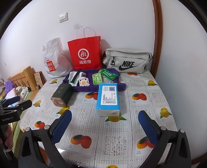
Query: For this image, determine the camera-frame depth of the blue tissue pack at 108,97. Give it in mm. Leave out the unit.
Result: 324
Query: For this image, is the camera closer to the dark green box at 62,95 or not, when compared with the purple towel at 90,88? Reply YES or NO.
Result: YES
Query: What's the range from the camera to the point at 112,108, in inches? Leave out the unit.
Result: 11.3
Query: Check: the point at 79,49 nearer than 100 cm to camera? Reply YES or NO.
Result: YES
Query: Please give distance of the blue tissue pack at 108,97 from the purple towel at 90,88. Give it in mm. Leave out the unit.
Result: 143
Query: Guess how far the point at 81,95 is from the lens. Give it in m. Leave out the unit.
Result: 0.430
